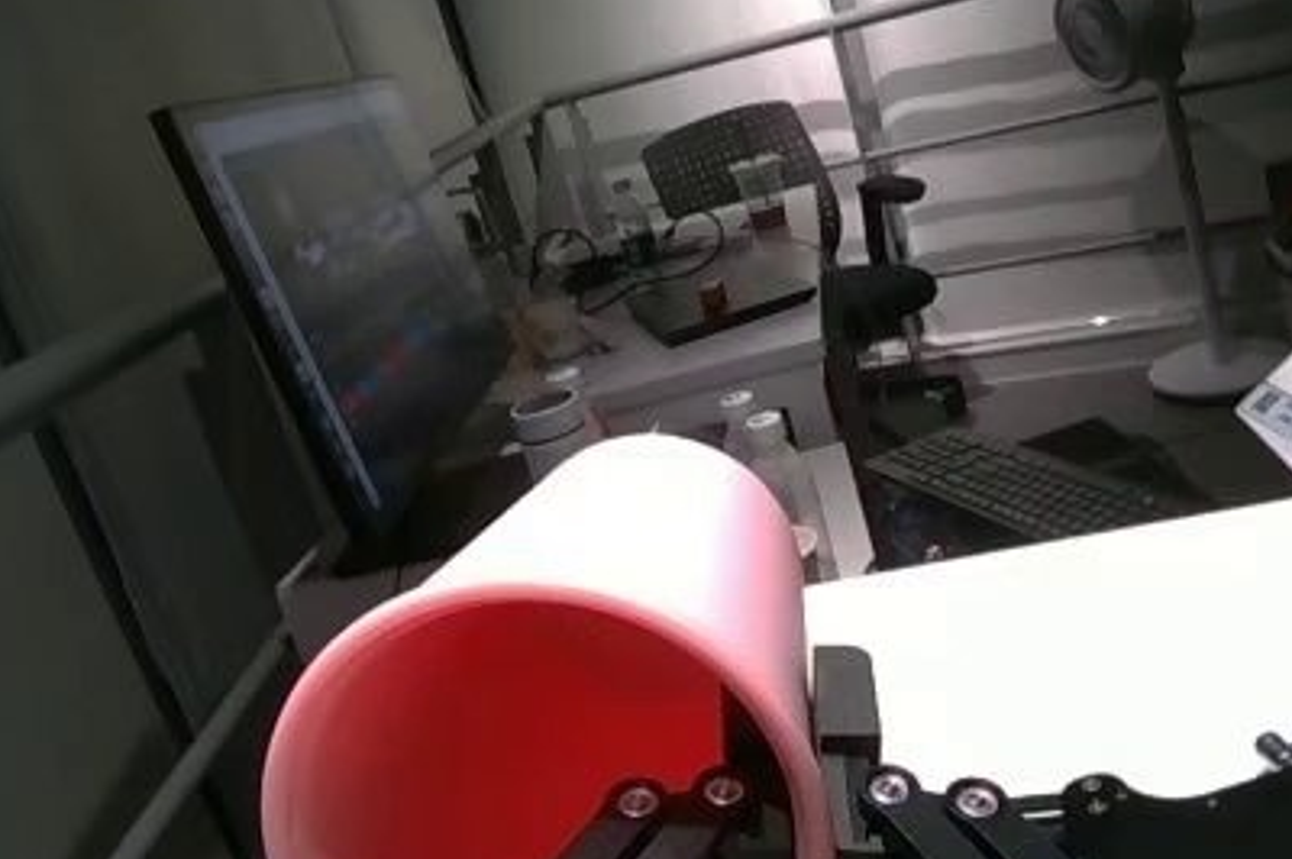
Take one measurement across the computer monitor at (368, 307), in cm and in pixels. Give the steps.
Real span ≈ 35.8 cm
Edges: (269, 95), (438, 455)
Apparent span = √((438 - 269)² + (455 - 95)²) = 398 px
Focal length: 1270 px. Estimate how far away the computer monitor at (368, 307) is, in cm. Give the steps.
Distance = focal length · real span / apparent span = 1270 · 35.8 / 398 = 114.2 cm
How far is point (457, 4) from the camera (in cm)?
323.6
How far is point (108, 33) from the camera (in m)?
1.582
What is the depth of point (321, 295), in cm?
105.8
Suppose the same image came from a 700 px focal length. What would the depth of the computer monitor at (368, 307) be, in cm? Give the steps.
Distance = focal length · real span / apparent span = 700 · 35.8 / 398 = 63.0 cm
